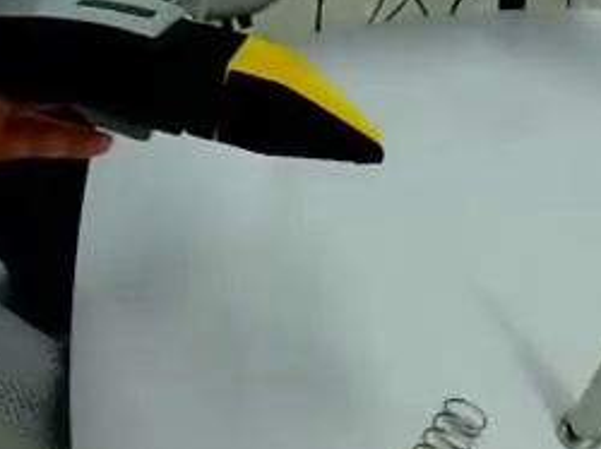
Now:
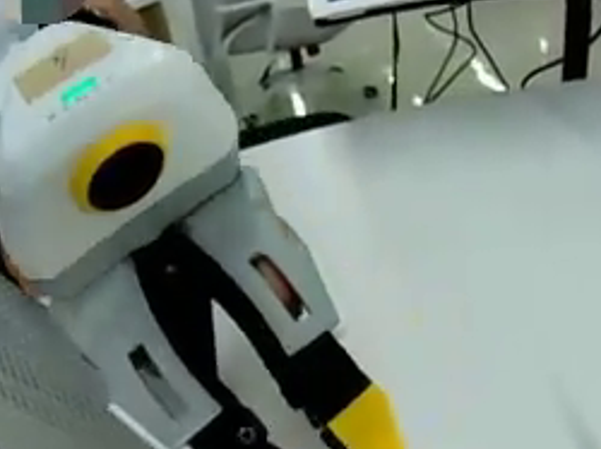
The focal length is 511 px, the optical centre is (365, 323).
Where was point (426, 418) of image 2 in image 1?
[324, 339]
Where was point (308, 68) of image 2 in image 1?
hidden
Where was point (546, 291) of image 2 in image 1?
[480, 194]
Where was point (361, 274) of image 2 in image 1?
[254, 182]
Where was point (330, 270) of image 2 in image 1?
[218, 180]
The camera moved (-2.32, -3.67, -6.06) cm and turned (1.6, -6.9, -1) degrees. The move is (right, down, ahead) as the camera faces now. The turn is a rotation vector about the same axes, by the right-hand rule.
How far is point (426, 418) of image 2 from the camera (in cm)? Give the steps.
In image 1: (324, 339)
Lens distortion: small
Without the rotation = (324, 339) rotated by (-1.6, 6.9, 1) degrees = (385, 353)
Shift in y = 353 − 418 = -65 px
Pixels from centre = 353 − 323 = 30 px
Depth = (focal length × move down − pixels from centre × move ahead) ÷ shift = (511 × (-3.67) − 30 × (-6.06)) ÷ (-65) = (-1875.37 − (-181.8)) ÷ (-65) = -1693.57 ÷ (-65) = 26.1 cm
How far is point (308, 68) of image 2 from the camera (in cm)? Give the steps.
In image 1: hidden, so can't triangulate
Depth by eye ≈ 225.2 cm
